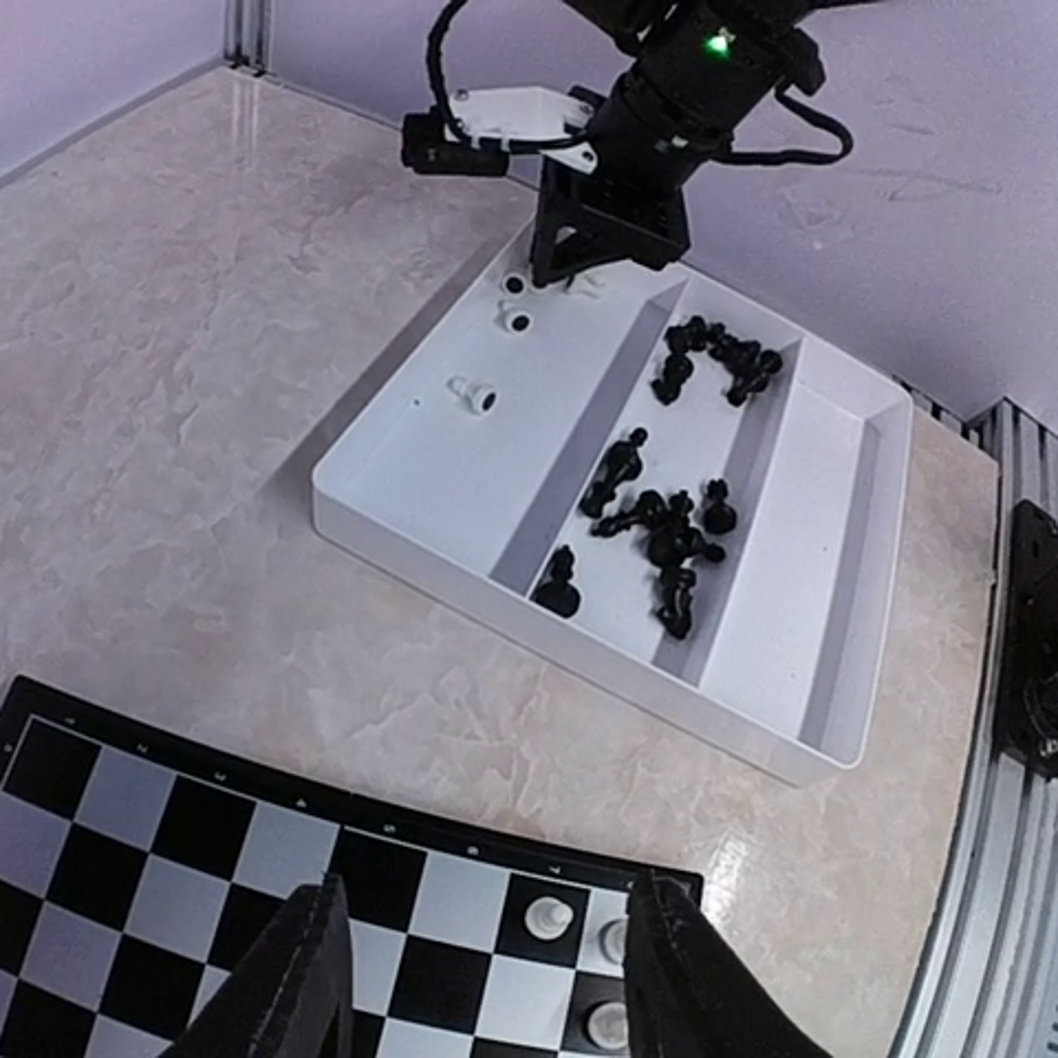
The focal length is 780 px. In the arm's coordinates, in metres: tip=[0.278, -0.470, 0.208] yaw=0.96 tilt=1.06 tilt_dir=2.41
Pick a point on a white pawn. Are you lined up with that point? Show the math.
White pawn: at (549, 915)
Going straight down, the gripper lands at: (383, 963)
Error right in the image ≈ 0.059 m
Error up in the image ≈ 0.018 m
Image right, in the arm's axes = (cos(yaw), sin(yaw)) = (cos(0.96), sin(0.96)) = (0.574, 0.819)
Image up, in the arm's axes = (-sin(yaw), cos(yaw)) = (-0.819, 0.574)
Move = error right × image right + error up × image up = 0.059 × (0.574, 0.819) + 0.018 × (-0.819, 0.574) = (0.019, 0.059) m
New position = tip + move = (0.278, -0.470) + (0.019, 0.059) = (0.297, -0.411) m
Distance to move = √(0.019² + 0.059²) = 0.062 m
Lined up (within 0.02 m)? 0.062 ≥ 0.02, so no
